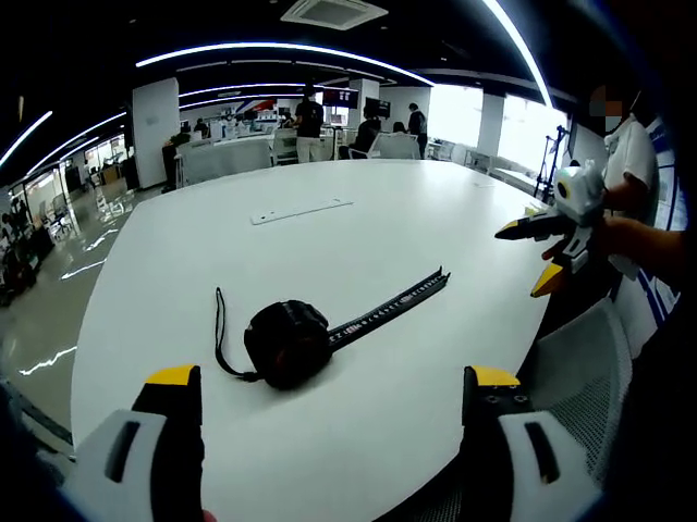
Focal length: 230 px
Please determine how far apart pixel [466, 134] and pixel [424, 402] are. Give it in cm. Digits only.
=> 657.9
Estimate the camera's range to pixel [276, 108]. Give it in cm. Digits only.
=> 510.5
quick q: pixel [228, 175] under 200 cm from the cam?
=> yes
